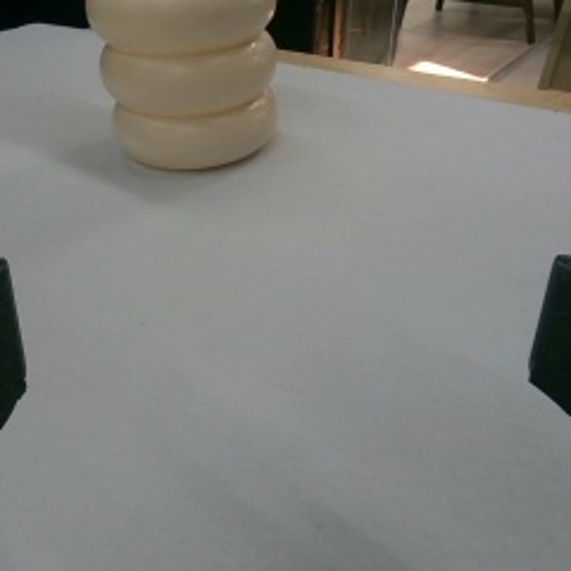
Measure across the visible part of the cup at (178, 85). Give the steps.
Real size ≈ 9.2 cm
Edge pixels: (105, 85), (270, 85)
Size in pixels = 270 − 105 = 165 px
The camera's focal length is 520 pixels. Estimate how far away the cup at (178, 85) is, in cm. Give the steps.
Distance = focal length × real size / size in pixels = 520 × 9.2 / 165 = 29.0 cm
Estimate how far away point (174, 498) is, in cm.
14.7
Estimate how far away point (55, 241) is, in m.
0.26
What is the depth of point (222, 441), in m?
0.16
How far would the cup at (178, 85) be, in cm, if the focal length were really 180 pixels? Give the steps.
Distance = focal length × real size / size in pixels = 180 × 9.2 / 165 = 10.0 cm
